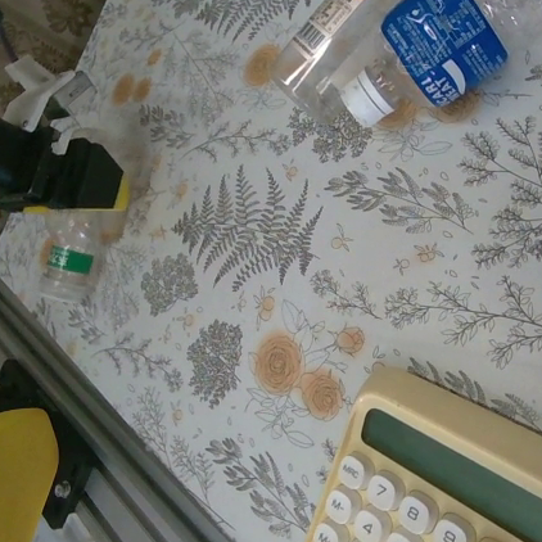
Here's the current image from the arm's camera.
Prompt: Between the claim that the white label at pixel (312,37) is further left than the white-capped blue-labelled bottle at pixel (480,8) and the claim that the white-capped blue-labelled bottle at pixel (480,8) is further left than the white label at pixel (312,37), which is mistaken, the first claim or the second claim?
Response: the second claim

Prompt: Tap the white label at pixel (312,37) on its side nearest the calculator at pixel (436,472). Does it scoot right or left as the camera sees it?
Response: left

